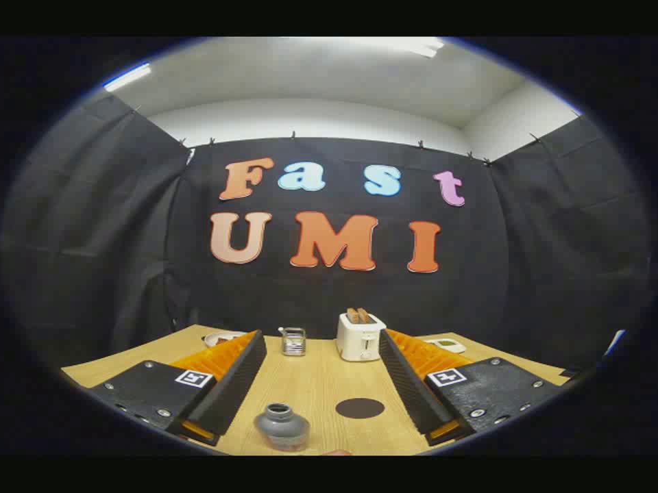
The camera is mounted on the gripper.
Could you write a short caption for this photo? A gripper reaches over a wooden table in front of a black backdrop with colourful letters.
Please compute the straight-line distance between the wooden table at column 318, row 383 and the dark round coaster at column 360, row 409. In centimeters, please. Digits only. 15.8
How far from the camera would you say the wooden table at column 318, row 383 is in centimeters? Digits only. 46.6
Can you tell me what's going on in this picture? Through a fisheye lens, two gripper jaws frame a wooden table holding a few items, including a grey pot-like vessel, a dark round disc and a toaster, with big letters on the black curtain behind.
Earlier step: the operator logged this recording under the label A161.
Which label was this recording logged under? A161
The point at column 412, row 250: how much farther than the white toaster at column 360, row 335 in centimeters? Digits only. 36.9
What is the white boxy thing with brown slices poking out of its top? A toaster
